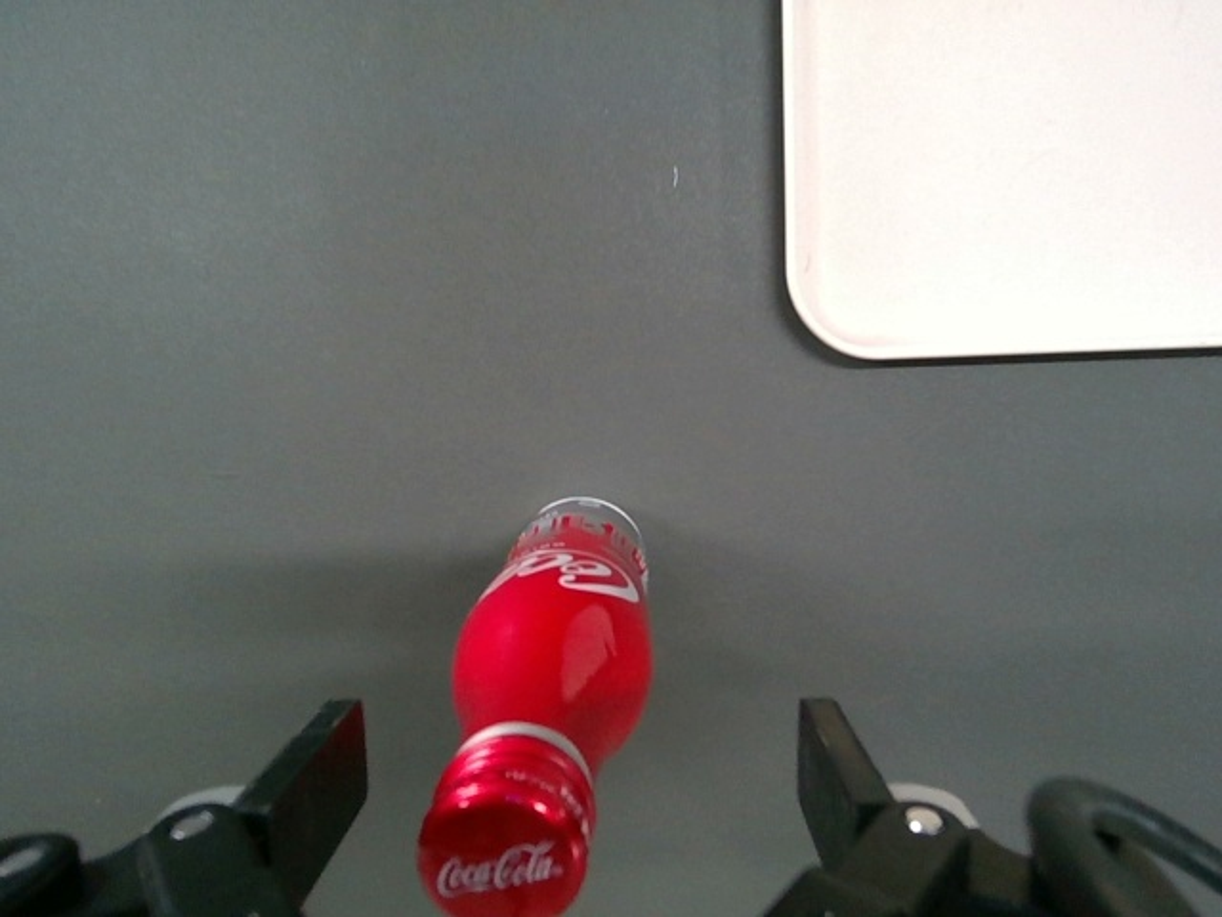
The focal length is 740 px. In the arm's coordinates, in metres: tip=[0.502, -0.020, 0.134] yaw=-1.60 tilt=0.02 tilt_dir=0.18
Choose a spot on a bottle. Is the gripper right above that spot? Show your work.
Bottle: at (554, 660)
Where the gripper would land: (574, 712)
Gap right in the image: about -0.004 m
Gap up in the image: about 0.011 m
Image right, in the arm's axes = (cos(yaw), sin(yaw)) = (cos(-1.60), sin(-1.60)) = (-0.029, -1.000)
Image up, in the arm's axes = (-sin(yaw), cos(yaw)) = (1.000, -0.029)
Move = gap right * image right + gap up * image up = -0.004 * (-0.029, -1.000) + 0.011 * (1.000, -0.029) = (0.011, 0.004) m
Target = tip + move = (0.502, -0.020) + (0.011, 0.004) = (0.513, -0.016) m
Distance to move = sqrt(0.011^2 + 0.004^2) = 0.012 m
Lined up (within 0.02 m)? 0.012 < 0.02, so yes
